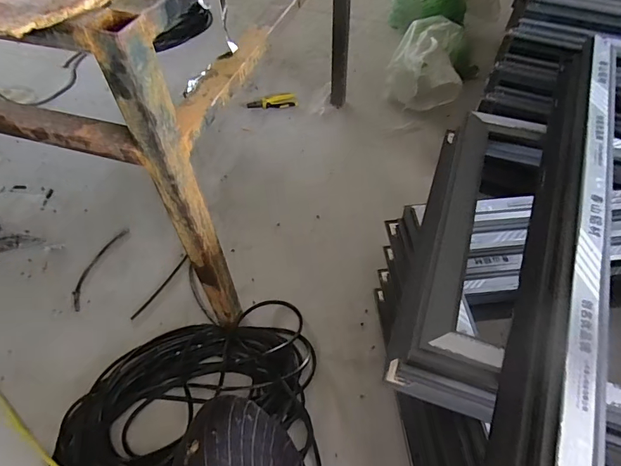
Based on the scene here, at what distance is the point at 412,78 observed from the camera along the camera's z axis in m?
1.319

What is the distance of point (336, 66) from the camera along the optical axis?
137.9 centimetres

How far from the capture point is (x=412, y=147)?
52.43 inches

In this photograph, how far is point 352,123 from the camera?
1.455 m

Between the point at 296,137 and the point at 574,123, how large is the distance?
920 mm

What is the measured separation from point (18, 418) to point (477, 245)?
3.429ft

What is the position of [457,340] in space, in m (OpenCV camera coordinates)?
(0.172, 0.126, 0.477)

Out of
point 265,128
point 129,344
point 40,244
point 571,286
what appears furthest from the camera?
point 265,128

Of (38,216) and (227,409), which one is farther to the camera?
(38,216)

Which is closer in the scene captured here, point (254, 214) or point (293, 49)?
point (254, 214)

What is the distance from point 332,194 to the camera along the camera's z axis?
4.107ft

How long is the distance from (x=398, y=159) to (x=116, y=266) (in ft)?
2.942

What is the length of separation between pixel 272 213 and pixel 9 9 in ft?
2.750

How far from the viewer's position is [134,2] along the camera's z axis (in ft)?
1.534

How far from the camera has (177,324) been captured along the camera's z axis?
3.324 ft

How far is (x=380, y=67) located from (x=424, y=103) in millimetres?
320

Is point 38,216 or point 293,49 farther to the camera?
point 293,49

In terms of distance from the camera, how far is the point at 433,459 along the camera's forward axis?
0.628m

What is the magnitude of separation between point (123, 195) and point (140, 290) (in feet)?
1.067

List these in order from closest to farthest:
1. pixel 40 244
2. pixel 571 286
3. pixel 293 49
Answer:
pixel 571 286 < pixel 40 244 < pixel 293 49

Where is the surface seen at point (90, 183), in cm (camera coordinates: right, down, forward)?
(-69.4, -15.5, 128.5)

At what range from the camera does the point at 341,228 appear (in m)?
1.181

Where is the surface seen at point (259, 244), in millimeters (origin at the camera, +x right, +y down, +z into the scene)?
(-144, 31, 1149)
